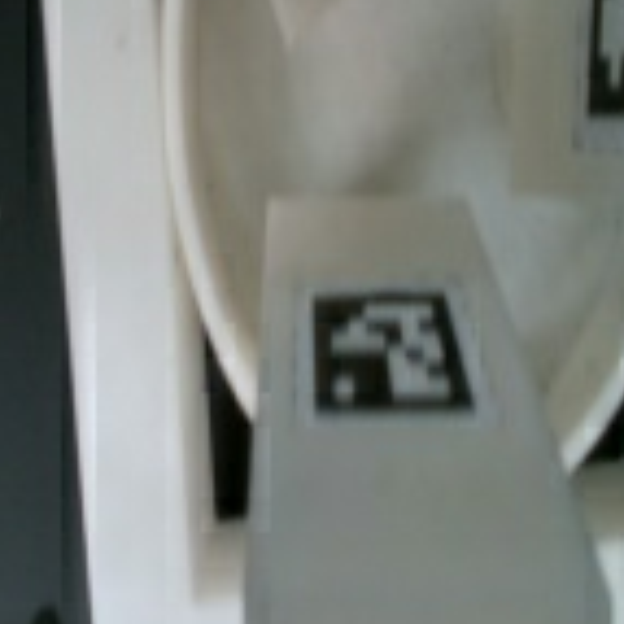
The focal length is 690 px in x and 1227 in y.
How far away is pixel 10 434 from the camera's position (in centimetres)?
16.6

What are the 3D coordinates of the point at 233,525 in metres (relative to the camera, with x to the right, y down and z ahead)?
(-0.018, 0.028, 0.162)

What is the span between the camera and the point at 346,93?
0.150 m

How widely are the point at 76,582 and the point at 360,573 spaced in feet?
0.397

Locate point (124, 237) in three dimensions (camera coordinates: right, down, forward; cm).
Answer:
(-3.6, -0.8, 13.2)

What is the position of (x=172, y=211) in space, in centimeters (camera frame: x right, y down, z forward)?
(-2.7, -1.1, 13.3)

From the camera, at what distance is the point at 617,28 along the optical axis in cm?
10.4

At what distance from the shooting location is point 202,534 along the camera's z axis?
144 mm

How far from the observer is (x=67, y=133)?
0.131 m

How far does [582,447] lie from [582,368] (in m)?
0.014

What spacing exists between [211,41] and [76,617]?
8.6cm

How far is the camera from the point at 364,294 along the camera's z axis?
10.3cm

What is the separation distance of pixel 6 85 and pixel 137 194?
1.95 inches

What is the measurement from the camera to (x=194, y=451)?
0.139 m

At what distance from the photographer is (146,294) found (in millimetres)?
133

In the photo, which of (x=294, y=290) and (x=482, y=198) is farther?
(x=482, y=198)

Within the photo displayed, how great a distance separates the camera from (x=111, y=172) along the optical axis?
13.1cm

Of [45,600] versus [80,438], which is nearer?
[80,438]

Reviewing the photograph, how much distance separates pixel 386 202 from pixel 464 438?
0.046m

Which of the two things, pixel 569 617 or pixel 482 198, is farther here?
pixel 482 198

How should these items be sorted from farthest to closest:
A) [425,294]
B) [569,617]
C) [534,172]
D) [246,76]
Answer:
[246,76] → [534,172] → [425,294] → [569,617]

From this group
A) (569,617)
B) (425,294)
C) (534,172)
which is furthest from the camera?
(534,172)
